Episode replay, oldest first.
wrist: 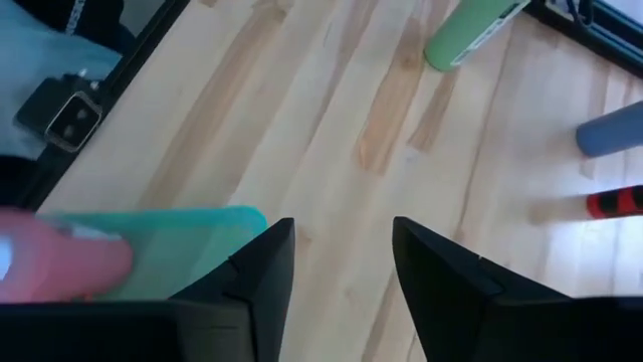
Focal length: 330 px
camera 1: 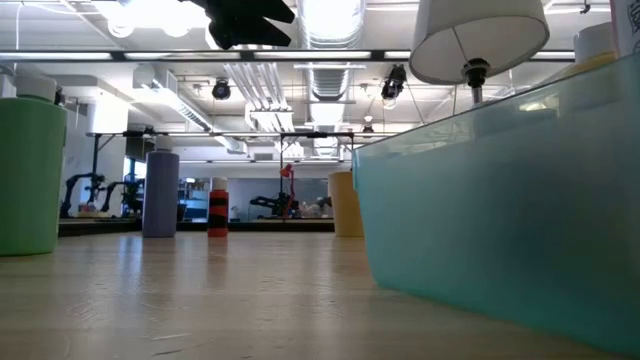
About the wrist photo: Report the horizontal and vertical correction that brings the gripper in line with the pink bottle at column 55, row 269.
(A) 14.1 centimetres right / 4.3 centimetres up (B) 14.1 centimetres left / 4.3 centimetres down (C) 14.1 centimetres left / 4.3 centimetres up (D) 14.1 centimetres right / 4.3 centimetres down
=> B
